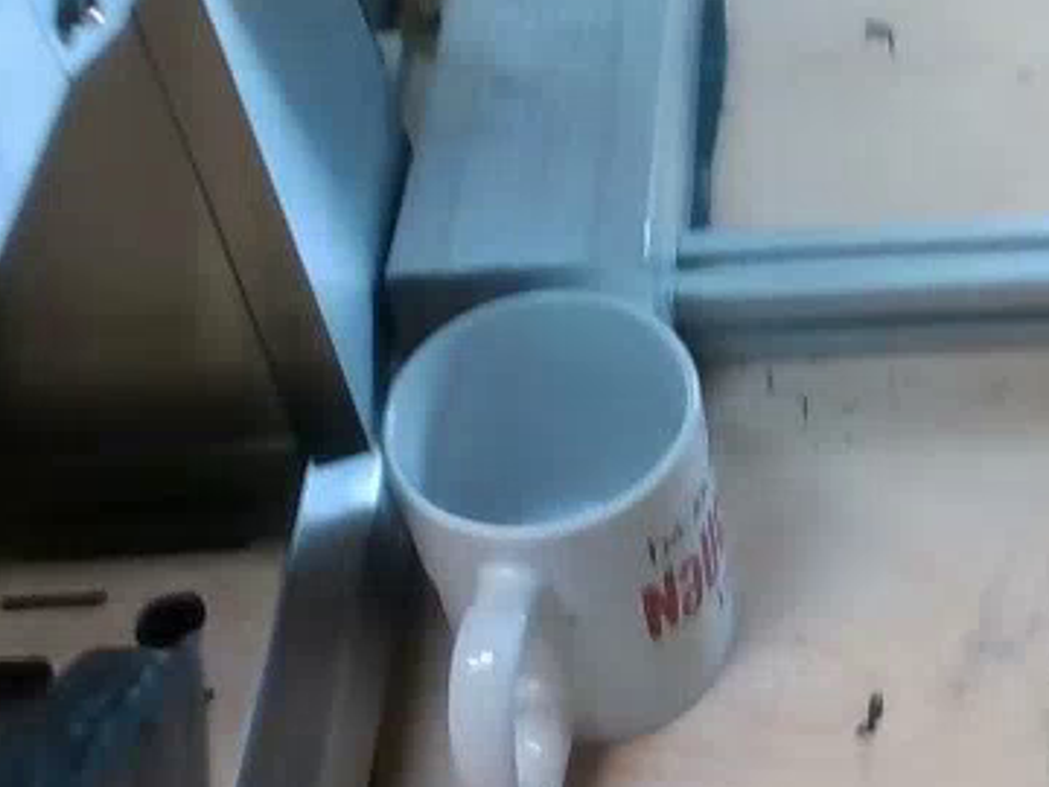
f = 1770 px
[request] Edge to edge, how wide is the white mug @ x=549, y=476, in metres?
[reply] approximately 0.074 m
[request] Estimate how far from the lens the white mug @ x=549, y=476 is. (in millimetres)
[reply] approximately 497 mm
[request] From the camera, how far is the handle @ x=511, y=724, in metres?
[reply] approximately 0.413 m
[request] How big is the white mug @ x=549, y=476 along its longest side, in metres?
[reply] approximately 0.121 m
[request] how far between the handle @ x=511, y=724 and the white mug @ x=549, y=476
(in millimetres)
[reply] approximately 98 mm
